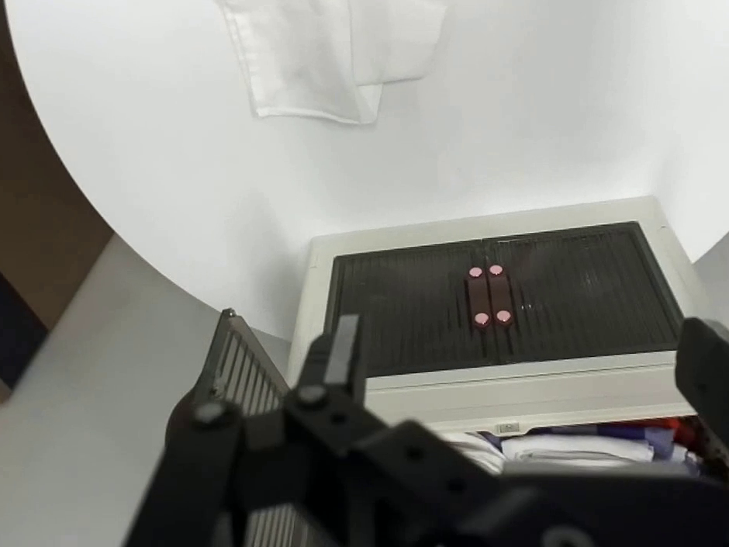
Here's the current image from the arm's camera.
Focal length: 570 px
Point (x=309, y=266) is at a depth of 76.2 cm.
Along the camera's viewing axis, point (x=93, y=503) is 95.9 cm out.
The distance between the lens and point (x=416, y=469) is 8.8 cm.
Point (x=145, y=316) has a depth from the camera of 126.3 cm.
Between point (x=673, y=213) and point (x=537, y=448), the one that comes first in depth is point (x=537, y=448).
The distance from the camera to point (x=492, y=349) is 58.9 cm.
